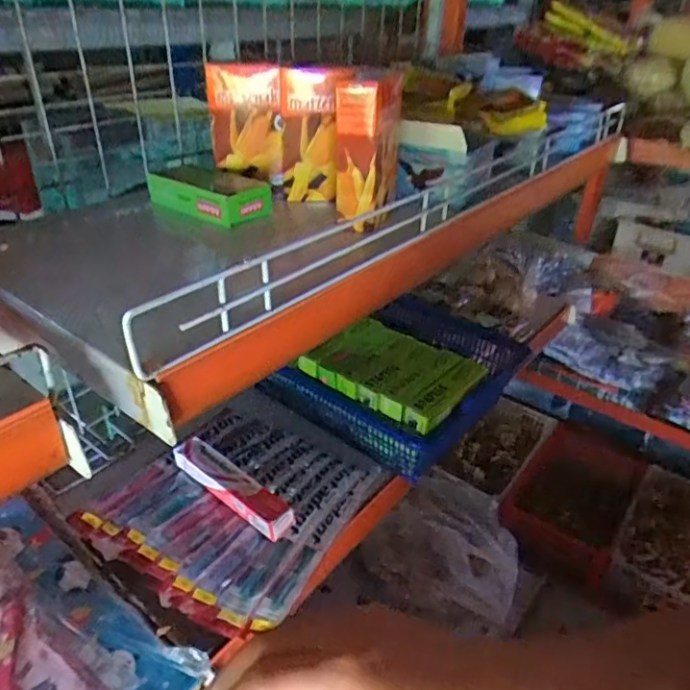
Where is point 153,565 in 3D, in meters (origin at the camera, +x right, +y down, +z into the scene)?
(-0.185, 0.213, 0.532)

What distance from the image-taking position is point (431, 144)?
552 mm

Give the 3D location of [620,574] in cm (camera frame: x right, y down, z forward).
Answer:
(62.8, 52.3, 126.0)

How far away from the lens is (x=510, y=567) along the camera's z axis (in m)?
1.219

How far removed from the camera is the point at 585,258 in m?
1.438

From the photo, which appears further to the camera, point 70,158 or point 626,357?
point 626,357

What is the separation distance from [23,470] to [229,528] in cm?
31.8

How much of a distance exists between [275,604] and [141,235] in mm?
431

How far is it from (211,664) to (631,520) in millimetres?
1193

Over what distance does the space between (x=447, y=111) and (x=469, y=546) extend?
93.3 centimetres

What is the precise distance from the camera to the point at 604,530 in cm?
154.6

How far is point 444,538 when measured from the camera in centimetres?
124.7

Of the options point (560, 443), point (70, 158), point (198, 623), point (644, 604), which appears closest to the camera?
point (198, 623)

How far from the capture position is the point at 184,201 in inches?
21.38

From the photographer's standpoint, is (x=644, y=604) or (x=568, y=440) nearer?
(x=644, y=604)

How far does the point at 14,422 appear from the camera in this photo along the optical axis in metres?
0.273

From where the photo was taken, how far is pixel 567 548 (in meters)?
1.300

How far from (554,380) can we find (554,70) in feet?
1.931

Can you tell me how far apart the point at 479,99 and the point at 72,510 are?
650 millimetres

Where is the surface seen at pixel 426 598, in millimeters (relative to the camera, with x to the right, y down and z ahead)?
(181, 565, 1231)

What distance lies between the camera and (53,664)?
0.458m

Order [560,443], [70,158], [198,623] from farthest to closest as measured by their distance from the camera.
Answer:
[560,443] > [70,158] > [198,623]

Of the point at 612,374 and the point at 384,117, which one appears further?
the point at 612,374
